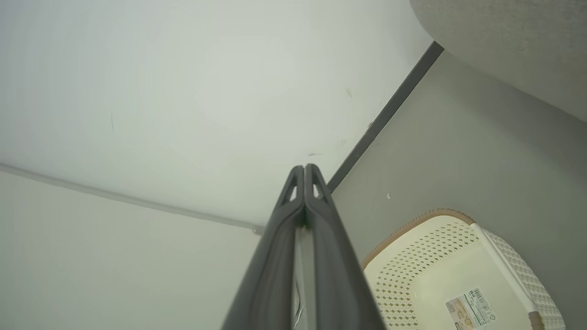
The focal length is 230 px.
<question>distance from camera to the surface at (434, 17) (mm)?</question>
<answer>307 millimeters</answer>
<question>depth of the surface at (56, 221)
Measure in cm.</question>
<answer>72.2 centimeters</answer>
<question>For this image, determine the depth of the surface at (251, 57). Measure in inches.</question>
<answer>23.9 inches</answer>
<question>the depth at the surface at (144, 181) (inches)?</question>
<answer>33.7 inches</answer>
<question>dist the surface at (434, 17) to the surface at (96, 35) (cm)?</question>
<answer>73.4 centimeters</answer>
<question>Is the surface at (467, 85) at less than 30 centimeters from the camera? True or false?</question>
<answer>false</answer>
